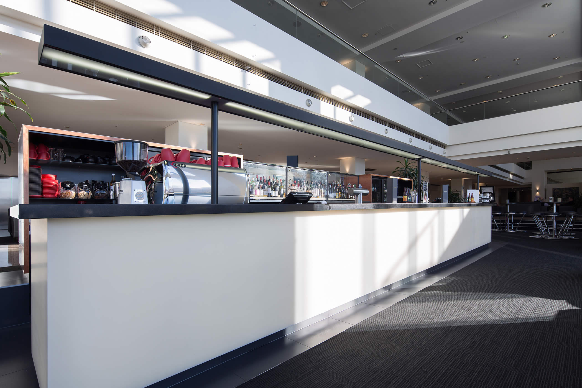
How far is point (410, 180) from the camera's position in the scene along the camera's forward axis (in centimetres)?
1009

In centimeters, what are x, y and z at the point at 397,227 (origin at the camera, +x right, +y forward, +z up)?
(118, 326, -37)

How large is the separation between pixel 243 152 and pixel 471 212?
7.30 meters

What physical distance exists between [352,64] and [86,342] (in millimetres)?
8195

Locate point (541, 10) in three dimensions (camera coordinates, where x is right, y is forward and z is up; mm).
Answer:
(6878, 8102, 5038)

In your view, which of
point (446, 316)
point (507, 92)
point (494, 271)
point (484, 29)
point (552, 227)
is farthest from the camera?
point (507, 92)

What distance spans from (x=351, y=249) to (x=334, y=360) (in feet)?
3.45

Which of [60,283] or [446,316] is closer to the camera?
[60,283]

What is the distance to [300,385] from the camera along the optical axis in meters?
1.50

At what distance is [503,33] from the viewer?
9.05 m

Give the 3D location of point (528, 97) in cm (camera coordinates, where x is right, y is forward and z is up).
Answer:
(811, 1009, 329)

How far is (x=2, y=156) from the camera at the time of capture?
8.65 metres

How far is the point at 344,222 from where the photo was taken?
2551mm

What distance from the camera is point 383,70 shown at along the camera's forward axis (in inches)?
357

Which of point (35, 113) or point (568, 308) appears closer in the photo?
point (568, 308)

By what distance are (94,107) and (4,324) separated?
13.4ft

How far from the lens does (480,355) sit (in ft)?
5.89

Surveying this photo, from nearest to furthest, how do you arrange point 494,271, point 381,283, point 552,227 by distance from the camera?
point 381,283 < point 494,271 < point 552,227

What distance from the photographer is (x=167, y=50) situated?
14.1 feet

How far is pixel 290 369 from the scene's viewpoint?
1653mm

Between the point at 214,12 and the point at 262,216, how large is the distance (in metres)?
4.23

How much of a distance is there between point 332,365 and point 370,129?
24.8ft
